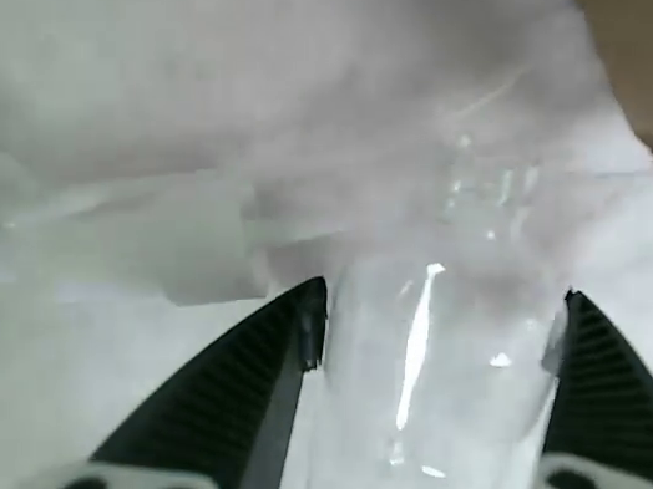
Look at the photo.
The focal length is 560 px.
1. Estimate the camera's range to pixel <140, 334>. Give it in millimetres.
135 mm.
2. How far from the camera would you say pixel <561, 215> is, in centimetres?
12.1 cm.
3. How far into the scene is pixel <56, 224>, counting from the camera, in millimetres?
125 mm.
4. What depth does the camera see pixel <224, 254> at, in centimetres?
12.5 cm.
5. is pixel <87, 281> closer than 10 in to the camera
Yes.
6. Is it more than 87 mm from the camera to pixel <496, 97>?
Yes.
